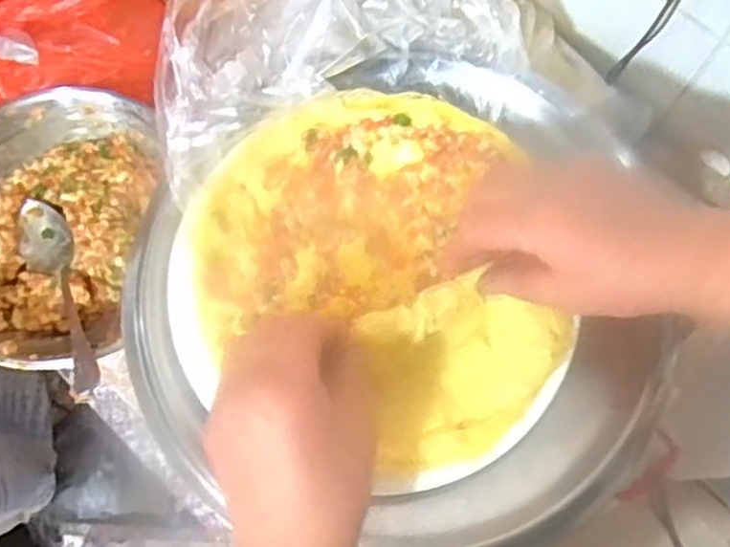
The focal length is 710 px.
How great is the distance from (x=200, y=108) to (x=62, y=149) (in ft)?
0.62

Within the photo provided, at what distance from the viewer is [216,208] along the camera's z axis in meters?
0.41

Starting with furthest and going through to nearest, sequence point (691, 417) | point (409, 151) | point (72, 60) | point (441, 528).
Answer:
point (691, 417)
point (72, 60)
point (409, 151)
point (441, 528)

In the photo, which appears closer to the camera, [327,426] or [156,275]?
[327,426]

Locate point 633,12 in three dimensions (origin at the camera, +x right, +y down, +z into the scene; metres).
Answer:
(0.195, -0.189, 0.508)

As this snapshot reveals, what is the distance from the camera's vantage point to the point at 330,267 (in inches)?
16.39

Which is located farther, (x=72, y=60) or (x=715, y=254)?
(x=72, y=60)

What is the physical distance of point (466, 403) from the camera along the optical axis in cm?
39.2

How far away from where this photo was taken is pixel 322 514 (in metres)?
0.30

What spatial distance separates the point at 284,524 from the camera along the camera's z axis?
29.7 cm

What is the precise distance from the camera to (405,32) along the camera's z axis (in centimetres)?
41.9

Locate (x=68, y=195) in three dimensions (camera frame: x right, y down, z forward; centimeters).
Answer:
(-20.9, -5.5, 50.7)

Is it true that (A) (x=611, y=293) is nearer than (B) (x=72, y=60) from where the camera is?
Yes

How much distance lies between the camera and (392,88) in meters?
0.45

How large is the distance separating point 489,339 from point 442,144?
12.1cm

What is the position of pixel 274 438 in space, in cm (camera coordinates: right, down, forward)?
(-3.8, 7.0, 30.2)

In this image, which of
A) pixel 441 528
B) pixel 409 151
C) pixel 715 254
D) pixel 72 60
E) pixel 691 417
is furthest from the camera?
pixel 691 417

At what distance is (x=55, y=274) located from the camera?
499 mm

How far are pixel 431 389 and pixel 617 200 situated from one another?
147mm

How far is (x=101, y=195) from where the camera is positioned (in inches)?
20.22

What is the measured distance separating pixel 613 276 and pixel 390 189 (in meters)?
0.15

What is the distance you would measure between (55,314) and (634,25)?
1.516 feet

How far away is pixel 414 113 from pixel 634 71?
0.725ft
